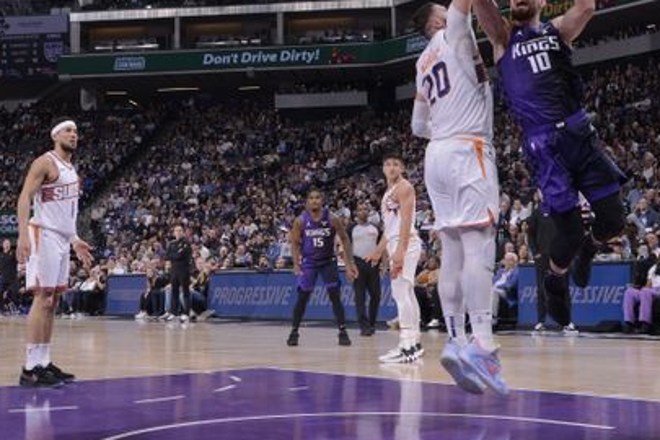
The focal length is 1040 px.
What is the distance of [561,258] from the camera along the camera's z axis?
638 cm

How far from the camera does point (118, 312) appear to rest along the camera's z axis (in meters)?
25.7

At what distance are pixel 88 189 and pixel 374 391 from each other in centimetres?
3112

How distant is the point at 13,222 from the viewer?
3642 centimetres

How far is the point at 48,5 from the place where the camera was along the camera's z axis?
41.9 meters

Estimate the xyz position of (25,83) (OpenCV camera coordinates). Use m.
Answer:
(-13.22, -5.89, 44.39)

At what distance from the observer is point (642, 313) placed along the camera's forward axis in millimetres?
15082

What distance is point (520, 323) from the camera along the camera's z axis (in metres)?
16.8

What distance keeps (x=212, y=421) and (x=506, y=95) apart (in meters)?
2.75

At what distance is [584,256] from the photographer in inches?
259

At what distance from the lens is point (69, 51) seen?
134 ft

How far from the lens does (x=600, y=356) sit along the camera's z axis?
446 inches

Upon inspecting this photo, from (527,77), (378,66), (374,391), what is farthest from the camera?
(378,66)

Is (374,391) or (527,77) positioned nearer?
(527,77)

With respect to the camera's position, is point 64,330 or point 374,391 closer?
point 374,391

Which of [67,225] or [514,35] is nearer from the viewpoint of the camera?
[514,35]

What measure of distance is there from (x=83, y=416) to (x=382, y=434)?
2.12m

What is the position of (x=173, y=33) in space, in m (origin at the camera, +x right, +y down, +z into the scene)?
(-6.54, -7.79, 42.75)

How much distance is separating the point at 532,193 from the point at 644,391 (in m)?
13.2

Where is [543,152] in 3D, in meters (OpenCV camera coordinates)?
(1.28, -0.41, 6.22)

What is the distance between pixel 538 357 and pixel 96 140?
31.6m

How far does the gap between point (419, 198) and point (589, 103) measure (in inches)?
312

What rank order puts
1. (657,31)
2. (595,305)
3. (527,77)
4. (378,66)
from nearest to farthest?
(527,77)
(595,305)
(657,31)
(378,66)
